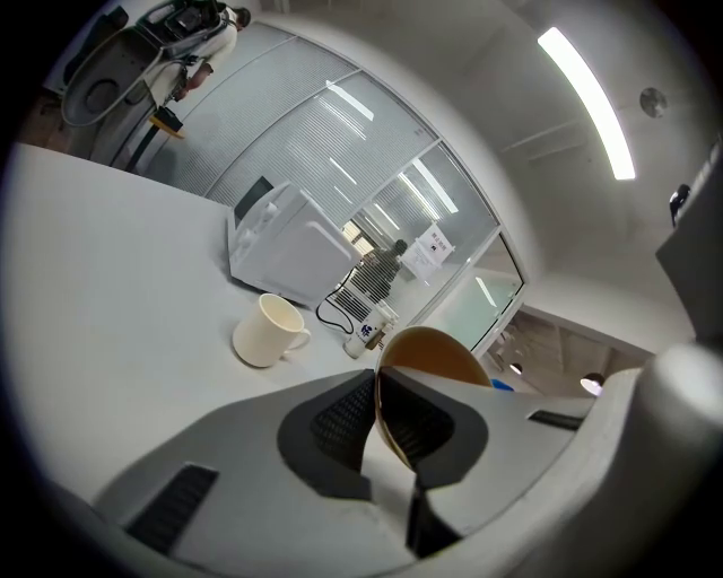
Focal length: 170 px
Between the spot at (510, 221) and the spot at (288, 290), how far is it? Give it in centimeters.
217.5 centimeters
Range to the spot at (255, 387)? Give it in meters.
0.188 meters
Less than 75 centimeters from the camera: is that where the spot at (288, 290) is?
yes
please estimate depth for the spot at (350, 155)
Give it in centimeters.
111.9 centimeters
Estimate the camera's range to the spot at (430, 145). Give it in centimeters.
120.1 centimeters
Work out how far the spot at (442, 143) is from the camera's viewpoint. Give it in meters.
1.216 meters
